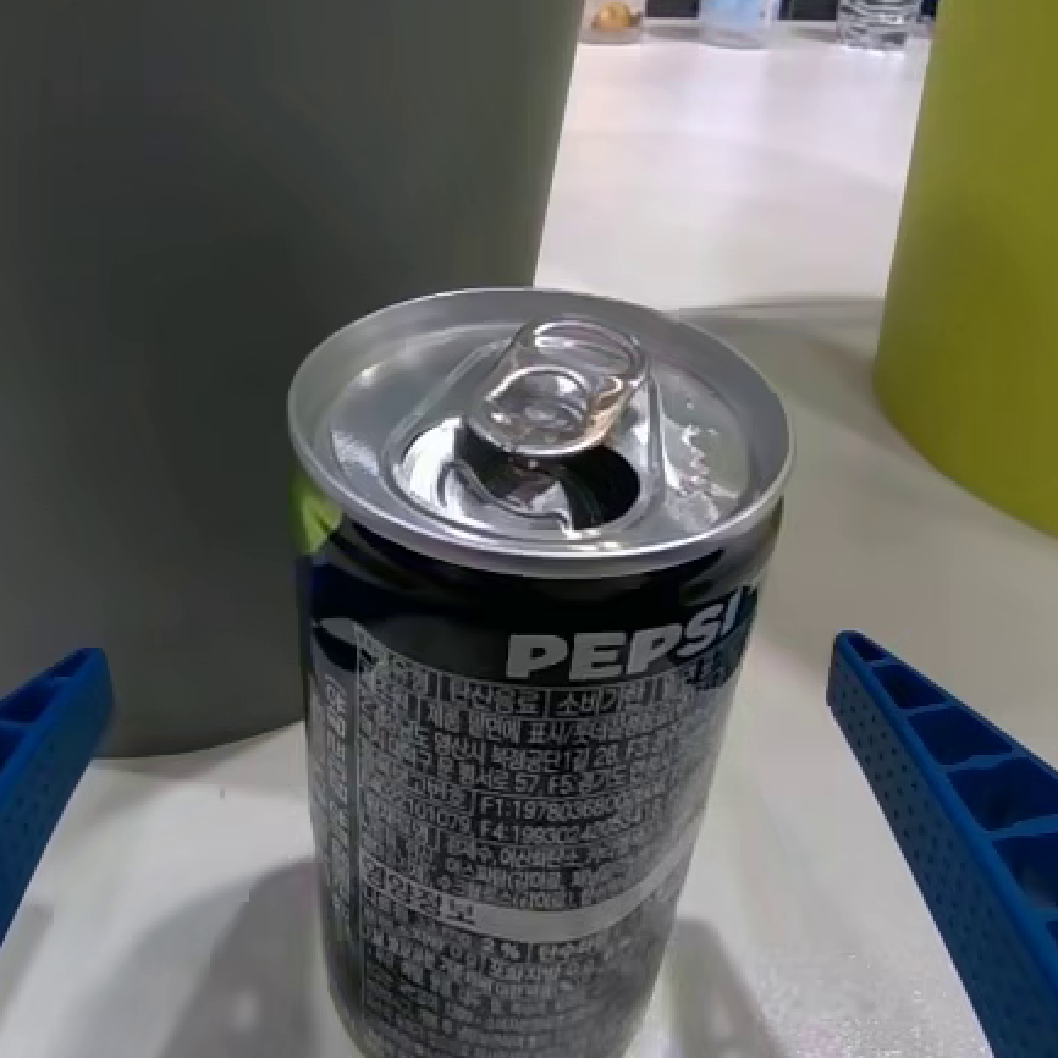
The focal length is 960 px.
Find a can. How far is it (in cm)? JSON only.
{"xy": [533, 712], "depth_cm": 8.8}
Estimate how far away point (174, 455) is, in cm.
14.5
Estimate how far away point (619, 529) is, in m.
0.087
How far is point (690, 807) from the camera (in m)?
0.109
